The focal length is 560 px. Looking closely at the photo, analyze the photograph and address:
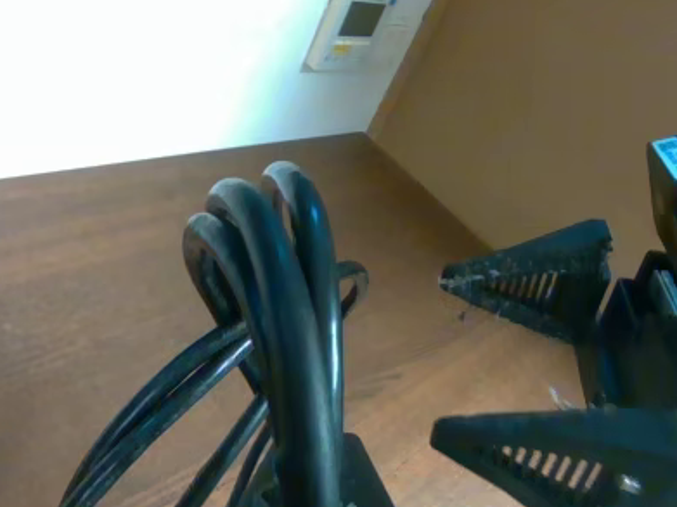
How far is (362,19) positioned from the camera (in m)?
0.82

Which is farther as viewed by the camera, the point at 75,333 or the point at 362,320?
the point at 362,320

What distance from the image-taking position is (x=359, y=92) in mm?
966

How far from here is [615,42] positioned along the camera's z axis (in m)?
0.78

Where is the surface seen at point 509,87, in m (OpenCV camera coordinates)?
(0.267, -0.259, 0.884)

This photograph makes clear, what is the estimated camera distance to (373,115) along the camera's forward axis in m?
1.05

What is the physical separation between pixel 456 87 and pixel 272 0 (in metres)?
0.37

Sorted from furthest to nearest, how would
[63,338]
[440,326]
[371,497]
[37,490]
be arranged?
[440,326], [63,338], [37,490], [371,497]

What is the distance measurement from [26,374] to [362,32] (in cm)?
64.8

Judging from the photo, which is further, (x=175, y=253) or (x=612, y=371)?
(x=175, y=253)

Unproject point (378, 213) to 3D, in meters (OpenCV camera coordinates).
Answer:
(0.061, -0.062, 0.882)

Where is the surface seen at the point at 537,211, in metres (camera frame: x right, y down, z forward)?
(0.314, -0.065, 0.894)

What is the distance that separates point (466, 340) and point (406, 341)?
0.330 feet

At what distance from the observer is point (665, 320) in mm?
218

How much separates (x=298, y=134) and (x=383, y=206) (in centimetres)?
18.7

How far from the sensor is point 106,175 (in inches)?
27.01

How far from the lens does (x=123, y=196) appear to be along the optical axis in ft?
2.20

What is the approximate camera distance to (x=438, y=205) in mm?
983

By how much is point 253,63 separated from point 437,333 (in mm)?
430

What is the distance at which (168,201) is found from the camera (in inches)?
27.52

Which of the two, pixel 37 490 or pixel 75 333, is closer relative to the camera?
pixel 37 490

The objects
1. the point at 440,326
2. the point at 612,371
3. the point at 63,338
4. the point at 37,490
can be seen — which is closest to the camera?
the point at 612,371

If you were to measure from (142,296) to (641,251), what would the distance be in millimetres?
677
